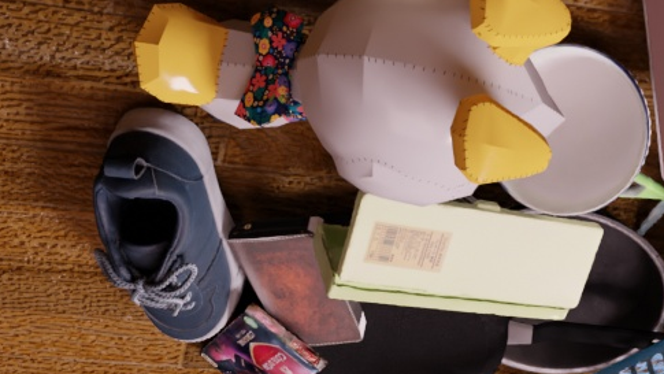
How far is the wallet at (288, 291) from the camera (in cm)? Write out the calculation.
Opposite edges: (269, 222), (325, 346)
Physical size across the line of sight ≈ 10.3 cm
Size in pixels = √((325 - 269)² + (346 - 222)²) = 136 px
Focal length ≈ 1260 px
Depth = focal length × physical size / size in pixels = 1260 × 10.3 / 136 = 95.4 cm
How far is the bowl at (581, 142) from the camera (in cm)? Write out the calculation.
Opposite edges: (576, 45), (576, 215)
Physical size across the line of sight ≈ 12.0 cm
Size in pixels = 215 - 45 = 170 px
Depth = focal length × physical size / size in pixels = 1260 × 12.0 / 170 = 88.9 cm
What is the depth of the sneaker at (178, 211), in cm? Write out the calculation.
Opposite edges: (140, 108), (188, 343)
Physical size across the line of sight ≈ 17.4 cm
Size in pixels = √((188 - 140)² + (343 - 108)²) = 240 px
Depth = focal length × physical size / size in pixels = 1260 × 17.4 / 240 = 91.3 cm
